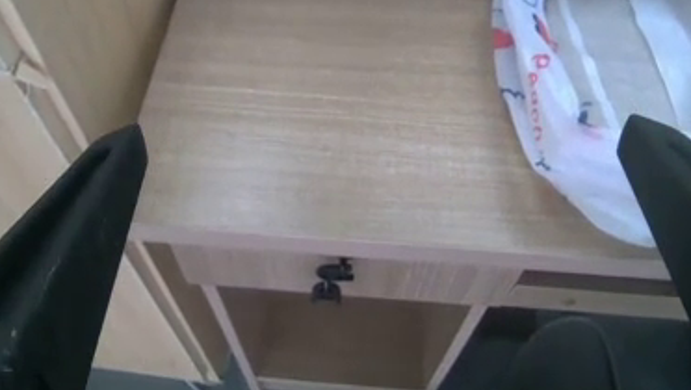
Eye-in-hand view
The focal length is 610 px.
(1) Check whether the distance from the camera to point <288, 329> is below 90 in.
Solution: yep
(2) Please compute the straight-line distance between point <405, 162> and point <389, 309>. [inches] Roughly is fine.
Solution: Looks like 23 in.
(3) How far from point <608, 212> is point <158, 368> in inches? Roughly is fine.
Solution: Around 31 in.
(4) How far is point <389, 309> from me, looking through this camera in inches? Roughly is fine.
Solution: I'd say 41 in.
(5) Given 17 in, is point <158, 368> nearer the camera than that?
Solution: nope
